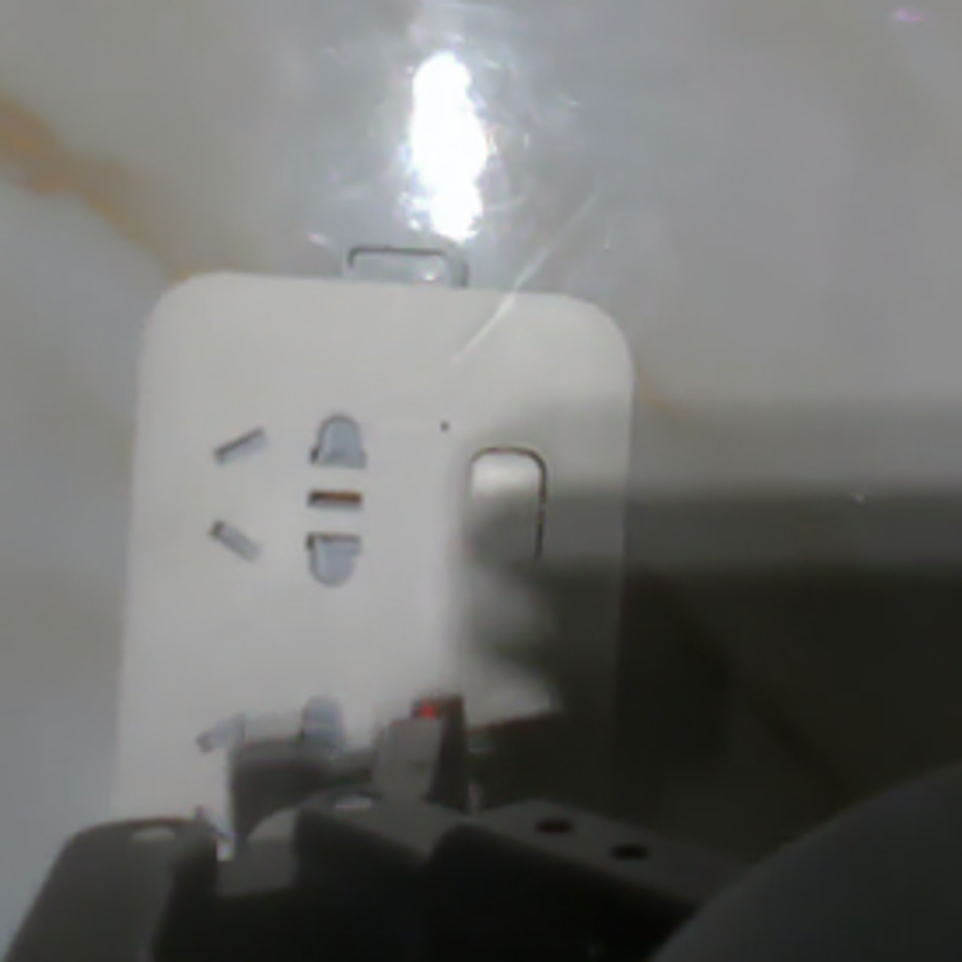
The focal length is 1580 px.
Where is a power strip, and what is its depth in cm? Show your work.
Position in the image: (376, 418)
Edge pixels: (131, 542), (616, 572)
Apparent span = sqrt((616 - 131)^2 + (572 - 542)^2) = 486 px
Real span: about 7.2 cm
Distance = focal length * real span / apparent span = 1580 * 7.2 / 486 = 23.4 cm
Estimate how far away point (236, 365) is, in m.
0.232
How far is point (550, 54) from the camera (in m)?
0.261
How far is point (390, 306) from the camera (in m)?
0.232
